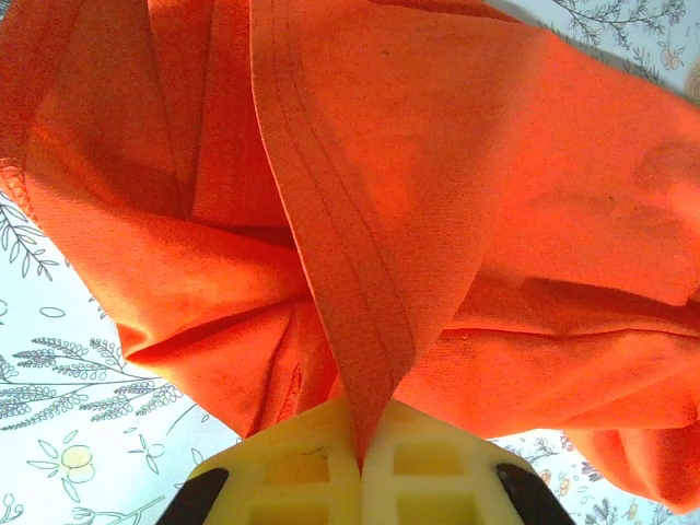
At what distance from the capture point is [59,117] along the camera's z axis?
0.146m

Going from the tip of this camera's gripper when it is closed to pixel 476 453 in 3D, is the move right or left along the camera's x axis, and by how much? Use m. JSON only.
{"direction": "right", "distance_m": 0.017}

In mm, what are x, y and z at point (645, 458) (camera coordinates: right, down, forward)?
(194, 130, 280)

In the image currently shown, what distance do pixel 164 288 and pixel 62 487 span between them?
0.324ft

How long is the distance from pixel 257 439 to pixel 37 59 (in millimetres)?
149

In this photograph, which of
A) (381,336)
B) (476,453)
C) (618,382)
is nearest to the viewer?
(476,453)

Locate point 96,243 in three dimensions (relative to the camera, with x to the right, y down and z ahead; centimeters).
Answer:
(-8.7, -0.7, 14.3)

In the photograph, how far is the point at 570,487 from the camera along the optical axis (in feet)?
1.012

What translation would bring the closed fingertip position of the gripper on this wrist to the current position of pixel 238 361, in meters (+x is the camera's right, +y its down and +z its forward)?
(-0.048, 0.005, 0.078)

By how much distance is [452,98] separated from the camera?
0.190 meters

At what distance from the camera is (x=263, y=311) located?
0.172 m

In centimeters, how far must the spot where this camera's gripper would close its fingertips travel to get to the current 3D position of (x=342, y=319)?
2.2

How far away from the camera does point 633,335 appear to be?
235 mm

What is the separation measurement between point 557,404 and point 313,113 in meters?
0.193

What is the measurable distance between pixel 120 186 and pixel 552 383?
215 mm

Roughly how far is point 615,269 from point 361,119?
0.176 meters

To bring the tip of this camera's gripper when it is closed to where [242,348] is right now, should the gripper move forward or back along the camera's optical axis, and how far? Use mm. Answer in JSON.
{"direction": "forward", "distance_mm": 76}

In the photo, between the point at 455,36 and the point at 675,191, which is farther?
the point at 675,191

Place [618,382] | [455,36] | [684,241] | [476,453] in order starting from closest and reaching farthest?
[476,453] < [455,36] < [618,382] < [684,241]

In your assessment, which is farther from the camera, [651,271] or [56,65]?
[651,271]

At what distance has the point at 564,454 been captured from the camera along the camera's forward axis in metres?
0.299

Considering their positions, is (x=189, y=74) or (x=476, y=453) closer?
(x=476, y=453)

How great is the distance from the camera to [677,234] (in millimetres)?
261

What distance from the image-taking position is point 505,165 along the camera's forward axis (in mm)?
198

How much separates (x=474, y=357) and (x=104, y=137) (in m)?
0.177

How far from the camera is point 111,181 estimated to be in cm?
15.4

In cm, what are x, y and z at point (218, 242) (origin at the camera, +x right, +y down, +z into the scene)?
(-5.0, -0.8, 15.8)
